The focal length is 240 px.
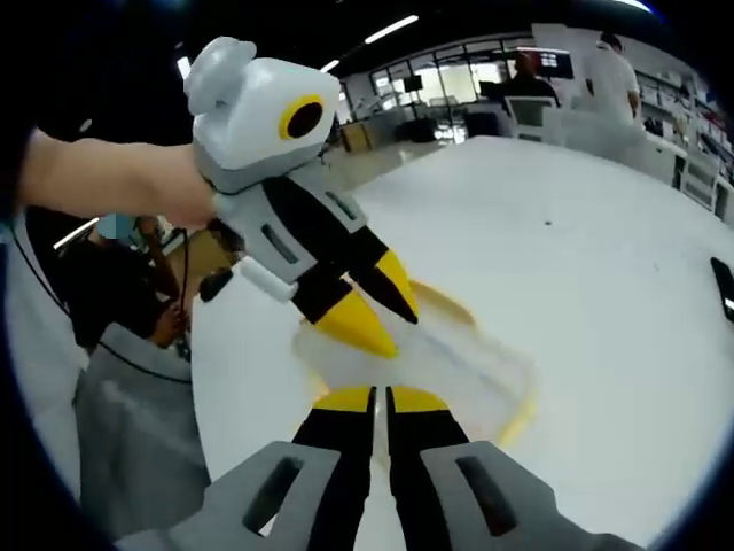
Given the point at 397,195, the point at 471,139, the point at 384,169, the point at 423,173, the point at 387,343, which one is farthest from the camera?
the point at 384,169

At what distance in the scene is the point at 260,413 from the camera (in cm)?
21.7

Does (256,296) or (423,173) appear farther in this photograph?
(423,173)

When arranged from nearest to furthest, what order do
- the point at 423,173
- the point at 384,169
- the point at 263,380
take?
the point at 263,380 → the point at 423,173 → the point at 384,169

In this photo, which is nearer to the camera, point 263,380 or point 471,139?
point 263,380

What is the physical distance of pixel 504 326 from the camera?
0.722 feet

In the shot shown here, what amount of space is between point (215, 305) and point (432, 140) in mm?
4872

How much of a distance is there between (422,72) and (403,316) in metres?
5.799

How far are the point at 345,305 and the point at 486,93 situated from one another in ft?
17.828

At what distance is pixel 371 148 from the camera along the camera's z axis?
4.757 metres

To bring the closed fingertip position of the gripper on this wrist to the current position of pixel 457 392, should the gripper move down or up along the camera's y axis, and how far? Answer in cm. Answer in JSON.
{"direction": "down", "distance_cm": 4.2}

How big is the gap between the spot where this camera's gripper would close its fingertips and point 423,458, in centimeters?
7.5

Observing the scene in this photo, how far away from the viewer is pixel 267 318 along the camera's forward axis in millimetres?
337

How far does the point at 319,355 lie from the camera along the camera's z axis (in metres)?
0.261

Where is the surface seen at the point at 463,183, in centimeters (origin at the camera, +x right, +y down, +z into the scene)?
(19.8, -22.0, 50.0)

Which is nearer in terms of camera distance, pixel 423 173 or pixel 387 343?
pixel 387 343

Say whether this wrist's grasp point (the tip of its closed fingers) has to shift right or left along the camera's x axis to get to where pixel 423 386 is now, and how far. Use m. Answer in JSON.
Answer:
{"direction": "right", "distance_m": 0.031}

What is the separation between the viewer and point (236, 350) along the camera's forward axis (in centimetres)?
30.3

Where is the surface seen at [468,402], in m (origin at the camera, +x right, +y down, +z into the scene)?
(0.077, 0.104, 0.177)

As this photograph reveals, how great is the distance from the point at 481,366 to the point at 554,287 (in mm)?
136

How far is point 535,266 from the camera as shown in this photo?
0.859 ft

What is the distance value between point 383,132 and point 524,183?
16.227ft

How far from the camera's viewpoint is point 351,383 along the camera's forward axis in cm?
22.4

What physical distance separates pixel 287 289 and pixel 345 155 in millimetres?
5473

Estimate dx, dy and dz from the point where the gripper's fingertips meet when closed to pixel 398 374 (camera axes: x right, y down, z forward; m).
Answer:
(0.009, 0.035, 0.090)

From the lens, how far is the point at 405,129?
440.8cm

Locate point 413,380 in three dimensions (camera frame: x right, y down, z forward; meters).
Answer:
(0.033, 0.093, 0.209)
